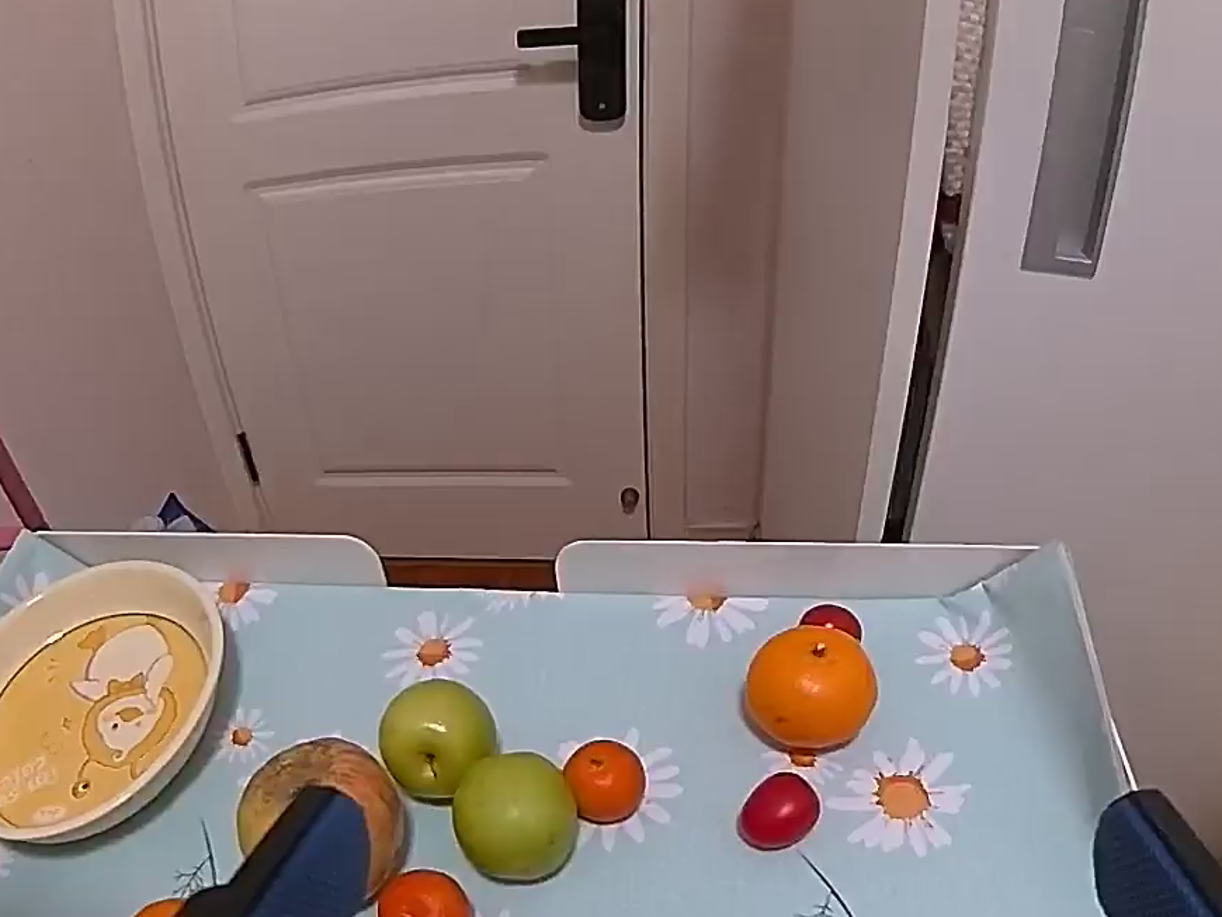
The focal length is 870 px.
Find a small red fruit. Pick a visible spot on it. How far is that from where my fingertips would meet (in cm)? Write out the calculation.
Where the fingertips would meet: at (733, 792), depth ≈ 12.9 cm
Small red fruit: at (781, 810), depth ≈ 35.4 cm
Ahead = object depth - fingertip depth = 35.4 - 12.9 = 22.5 cm
Right of the fingertips ≈ 2.2 cm
Down from the fingertips ≈ 7.2 cm
Distance = sqrt(ahead^2 + right^2 + down^2) = sqrt(22.5^2 + 2.2^2 + 7.2^2) = 23.7 cm
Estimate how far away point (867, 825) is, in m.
0.37
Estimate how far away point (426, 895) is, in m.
0.30
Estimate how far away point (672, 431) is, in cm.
143.1
